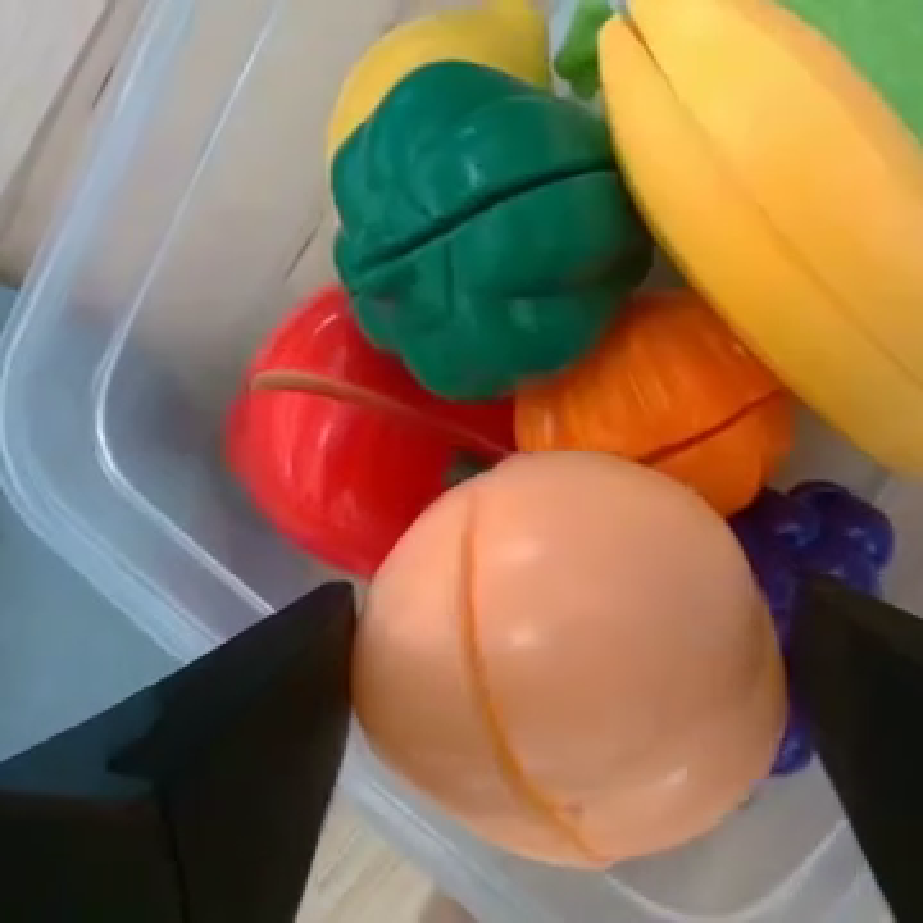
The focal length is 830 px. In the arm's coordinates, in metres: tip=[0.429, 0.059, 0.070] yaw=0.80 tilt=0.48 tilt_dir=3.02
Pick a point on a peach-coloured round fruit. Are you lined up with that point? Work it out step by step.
Peach-coloured round fruit: at (570, 667)
Spot straight below the gripper: (567, 614)
Error right in the image ≈ 0.005 m
Error up in the image ≈ -0.002 m
Image right, in the arm's axes = (cos(yaw), sin(yaw)) = (cos(0.80), sin(0.80)) = (0.697, 0.717)
Image up, in the arm's axes = (-sin(yaw), cos(yaw)) = (-0.717, 0.697)
Move = error right × image right + error up × image up = 0.005 × (0.697, 0.717) + (-0.002) × (-0.717, 0.697) = (0.005, 0.002) m
Goal = tip + move = (0.429, 0.059) + (0.005, 0.002) = (0.434, 0.061) m
Length of the move = √(0.005² + 0.002²) = 0.005 m
Lined up (within 0.02 m)? 0.005 < 0.02, so yes
